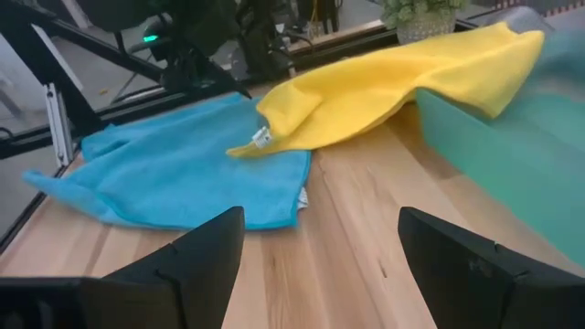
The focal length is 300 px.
Given 50 centimetres, is the surface at <471, 152> nearer the camera than that? Write 1 for yes and 0 for no.
=> 1
How far from the camera would you say the surface at <150, 232> is?
=> 32.5 centimetres.
What's the distance from my viewpoint to the surface at <25, 289>?
=> 3.5 centimetres.
Straight-line distance, the surface at <452, 217> to the surface at <477, 143>?
=> 7.0 centimetres.
